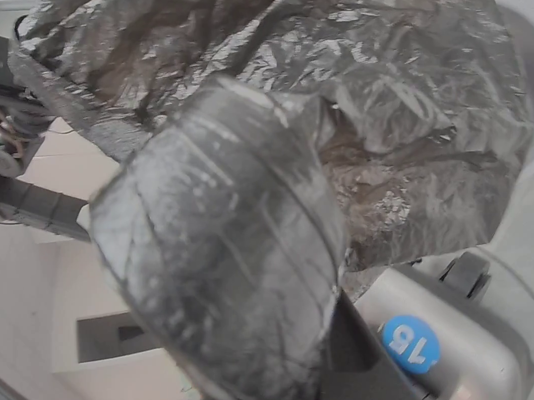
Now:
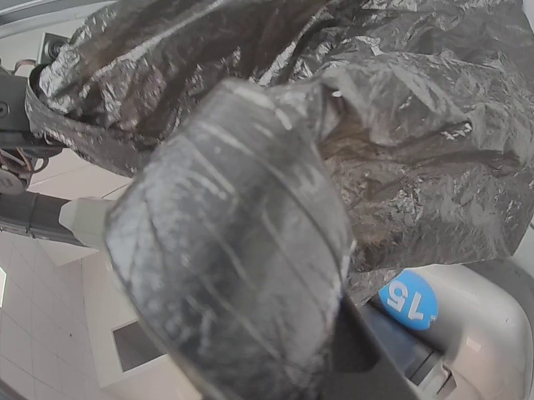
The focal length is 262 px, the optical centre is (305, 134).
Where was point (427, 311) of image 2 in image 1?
[429, 355]
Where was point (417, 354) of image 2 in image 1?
[412, 395]
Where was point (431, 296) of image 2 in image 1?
[434, 343]
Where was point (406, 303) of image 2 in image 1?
[409, 347]
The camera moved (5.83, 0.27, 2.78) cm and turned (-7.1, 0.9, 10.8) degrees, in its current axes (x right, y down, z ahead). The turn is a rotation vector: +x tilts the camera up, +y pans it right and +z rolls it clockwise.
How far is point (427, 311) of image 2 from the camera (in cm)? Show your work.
In image 1: (429, 355)
Lens distortion: too large to triangulate
Estimated depth ≈ 29.1 cm
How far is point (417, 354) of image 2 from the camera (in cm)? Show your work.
In image 1: (412, 395)
Lens distortion: too large to triangulate
Estimated depth ≈ 26.9 cm
